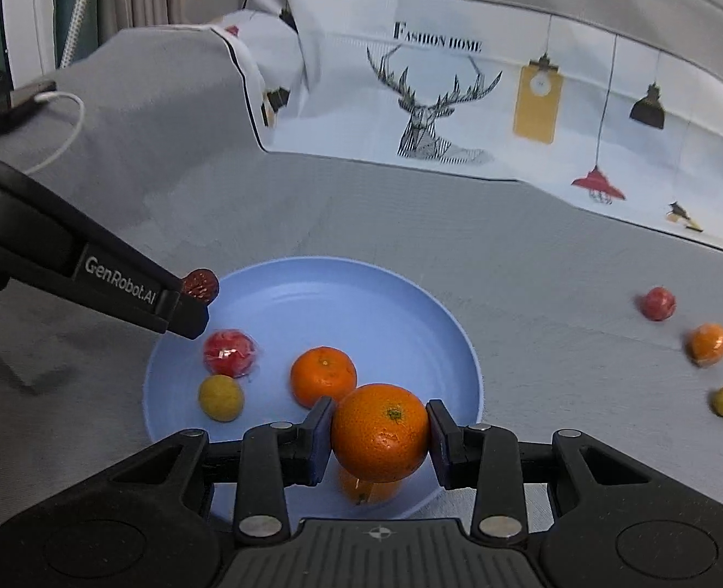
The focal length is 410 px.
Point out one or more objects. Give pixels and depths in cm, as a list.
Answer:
- red wrapped fruit (228, 352): 23.1 cm
- mandarin (379, 432): 11.8 cm
- small yellow fruit (220, 397): 21.3 cm

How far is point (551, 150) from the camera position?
494 mm

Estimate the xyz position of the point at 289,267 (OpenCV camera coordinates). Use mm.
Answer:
(-52, -19, 291)

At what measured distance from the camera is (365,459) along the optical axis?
11.6 cm

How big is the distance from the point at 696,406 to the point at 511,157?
0.380 meters

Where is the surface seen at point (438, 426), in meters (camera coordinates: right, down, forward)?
(0.022, 0.039, 0.113)

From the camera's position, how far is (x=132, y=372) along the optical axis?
239 mm

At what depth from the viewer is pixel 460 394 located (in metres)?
0.229

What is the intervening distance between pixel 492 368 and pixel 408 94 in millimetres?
425

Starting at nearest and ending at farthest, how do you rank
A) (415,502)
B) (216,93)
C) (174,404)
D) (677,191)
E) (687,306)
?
(415,502)
(174,404)
(687,306)
(216,93)
(677,191)

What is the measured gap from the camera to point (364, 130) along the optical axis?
52.4 cm

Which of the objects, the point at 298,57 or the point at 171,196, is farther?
the point at 298,57

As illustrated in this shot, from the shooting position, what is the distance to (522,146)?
0.501m

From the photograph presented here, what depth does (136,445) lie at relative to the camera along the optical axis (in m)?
0.204

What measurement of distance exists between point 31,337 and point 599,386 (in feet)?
1.339

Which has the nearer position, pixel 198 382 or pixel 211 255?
pixel 198 382

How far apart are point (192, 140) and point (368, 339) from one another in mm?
283

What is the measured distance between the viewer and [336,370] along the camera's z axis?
22.3 centimetres
